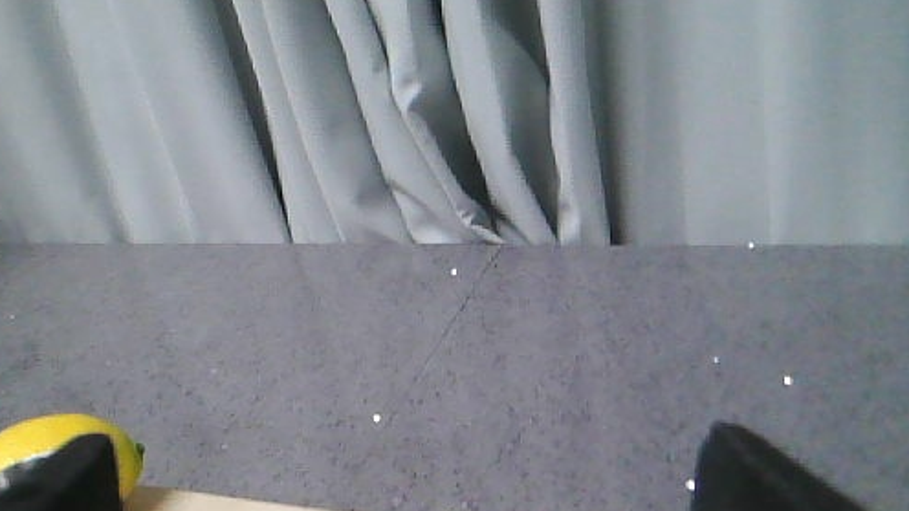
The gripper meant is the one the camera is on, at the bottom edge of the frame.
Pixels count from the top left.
Which way is the lemon from the gripper, left or right?
=> left
How far forward is the lemon, measured from the fingertips along where the gripper points in centimeters? Just the number.
=> 28.6
